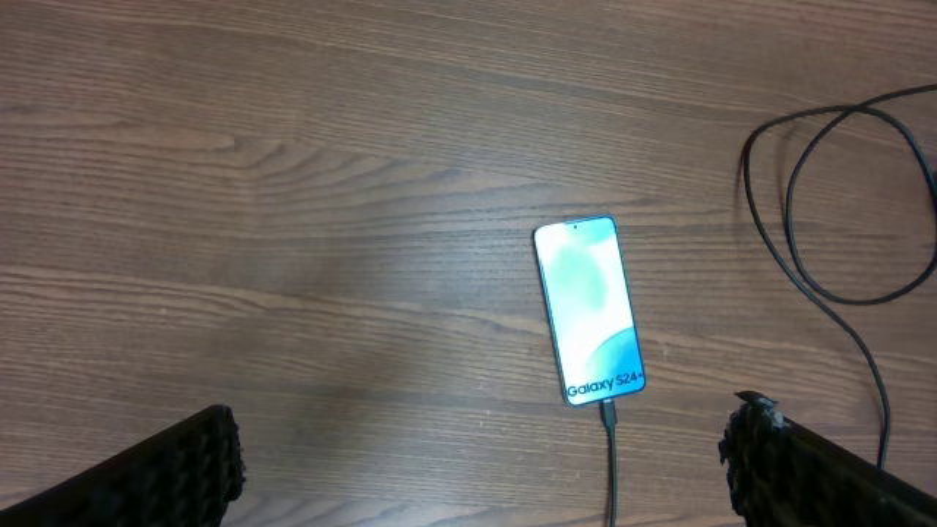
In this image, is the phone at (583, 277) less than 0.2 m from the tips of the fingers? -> No
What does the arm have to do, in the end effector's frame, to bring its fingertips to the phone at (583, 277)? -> Right 0.099 m, down 0.120 m, forward 0.296 m
